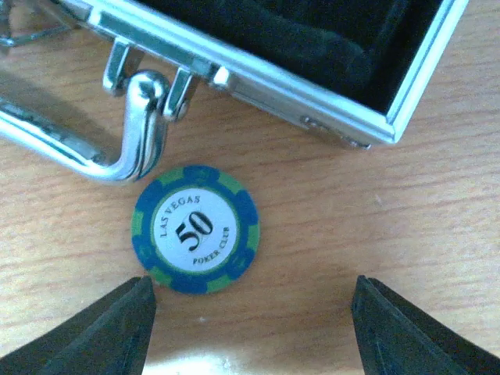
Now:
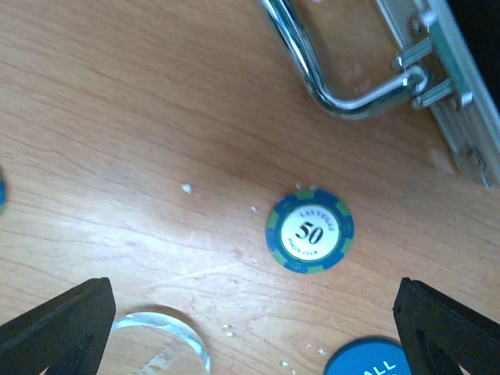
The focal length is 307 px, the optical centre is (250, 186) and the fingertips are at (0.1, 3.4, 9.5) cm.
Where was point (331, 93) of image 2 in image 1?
[108, 161]
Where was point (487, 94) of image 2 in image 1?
[242, 54]
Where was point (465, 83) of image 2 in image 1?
[201, 58]
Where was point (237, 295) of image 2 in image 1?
out of view
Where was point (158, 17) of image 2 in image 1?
out of view
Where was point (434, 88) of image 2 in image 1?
[174, 87]
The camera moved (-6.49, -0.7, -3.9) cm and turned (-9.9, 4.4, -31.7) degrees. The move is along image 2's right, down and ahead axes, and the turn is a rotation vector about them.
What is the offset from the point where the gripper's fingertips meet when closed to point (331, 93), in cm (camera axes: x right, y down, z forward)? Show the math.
Match in image 1: (108, 161)
Lens distortion: small
Without the rotation = (108, 161) rotated by (9.9, -4.4, 31.7) degrees = (124, 22)
Disparity in x = 124 - 331 = -207 px
Pixels from centre = 124 - 250 = -126 px
Depth = (focal length * move right - pixels from centre * move ahead) / disparity = (307 * (-6.49) - (-126) * (-3.9)) / (-207) = (-1992.43 - 491.4) / (-207) = -2483.83 / (-207) = 12.0 cm
Right of the camera = (x - centre x) * depth / focal length = (331 - 250) * 12.0 / 307 = 3.2 cm
Down from the camera = (y - centre y) * depth / focal length = (93 - 186) * 12.0 / 307 = -3.6 cm
Offset = (right, down, depth) - fingertips = (3.2, -3.6, 12.0) - (0.1, 3.4, 9.5) = (3.1, -7.0, 2.5) cm
Between the fingers? no
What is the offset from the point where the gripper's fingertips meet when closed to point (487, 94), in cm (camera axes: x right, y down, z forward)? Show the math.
Match in image 1: (242, 54)
Lens distortion: small
Without the rotation = (242, 54) rotated by (9.9, -4.4, 31.7) degrees = (310, 0)
Disparity in x = 310 - 487 = -177 px
Pixels from centre = 310 - 250 = 60 px
Depth = (focal length * move right - pixels from centre * move ahead) / disparity = (307 * (-6.49) - 60 * (-3.9)) / (-177) = (-1992.43 - (-234)) / (-177) = -1758.43 / (-177) = 9.9 cm
Right of the camera = (x - centre x) * depth / focal length = (487 - 250) * 9.9 / 307 = 7.6 cm
Down from the camera = (y - centre y) * depth / focal length = (94 - 186) * 9.9 / 307 = -3.0 cm
Offset = (right, down, depth) - fingertips = (7.6, -3.0, 9.9) - (0.1, 3.4, 9.5) = (7.5, -6.4, 0.4) cm
Between the fingers? no
